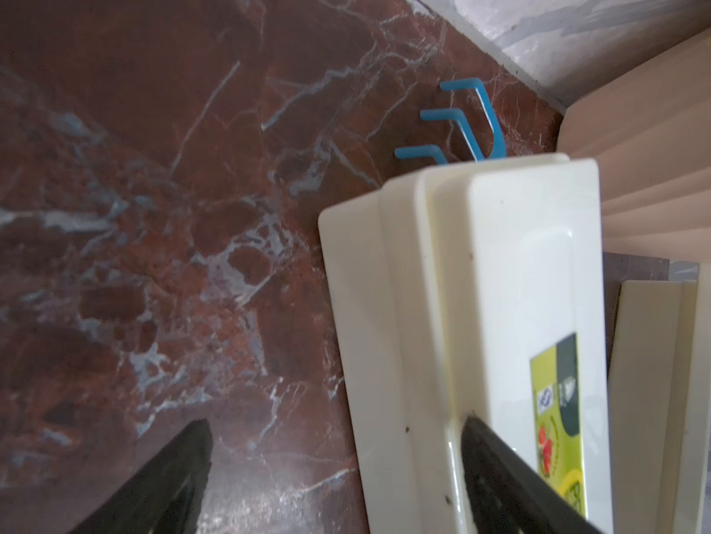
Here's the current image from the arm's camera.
Q1. Vertical misalignment, gripper frame, to the blue three-tined hand rake at (463, 125): how much and which way (centimetres)?
A1. up: 7.7 cm

Q2. Vertical misalignment, gripper frame, to the ribbed beige flower pot at (657, 185): how much and which way (centimetres)?
A2. up: 3.6 cm

Q3. Does the ribbed beige flower pot at (657, 185) lie left or right of the jaws?
A3. right

Q4. What's the approach-axis offset to the blue three-tined hand rake at (463, 125) from the fingertips (centimetres)?
A4. 14.5 cm

